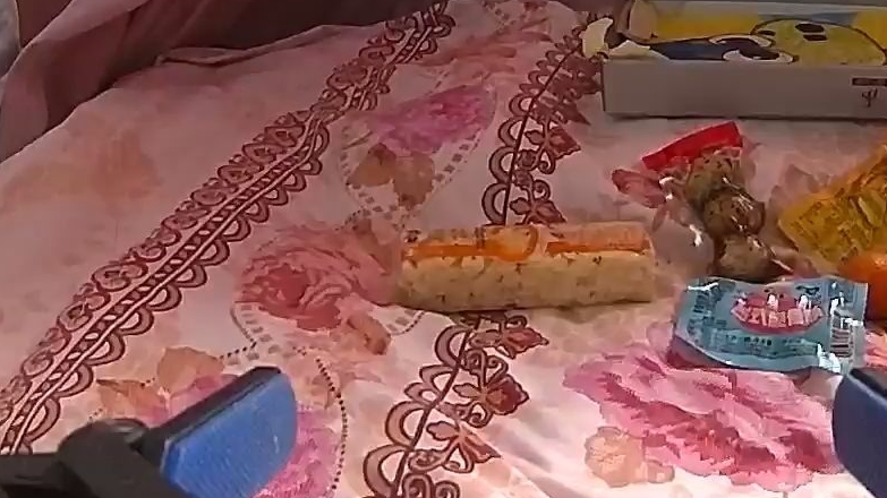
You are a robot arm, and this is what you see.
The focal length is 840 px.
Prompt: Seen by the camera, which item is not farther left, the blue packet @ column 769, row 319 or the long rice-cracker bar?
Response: the blue packet

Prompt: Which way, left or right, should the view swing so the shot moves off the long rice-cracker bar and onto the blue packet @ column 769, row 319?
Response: right

